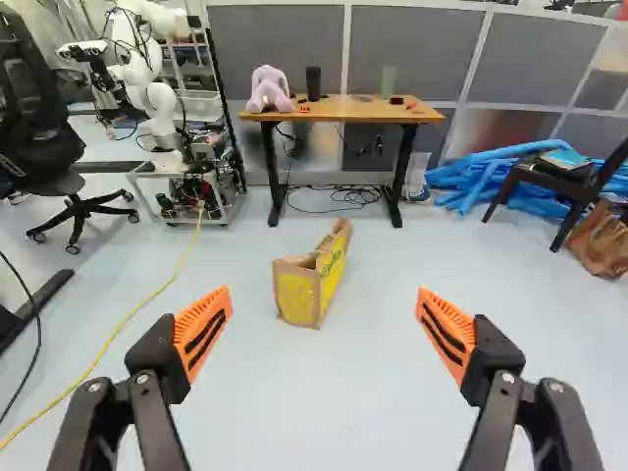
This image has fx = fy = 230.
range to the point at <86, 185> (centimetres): 207.6
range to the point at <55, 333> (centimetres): 103.9
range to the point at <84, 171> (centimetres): 230.2
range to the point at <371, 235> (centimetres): 156.6
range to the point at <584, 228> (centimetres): 133.1
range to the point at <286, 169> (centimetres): 199.2
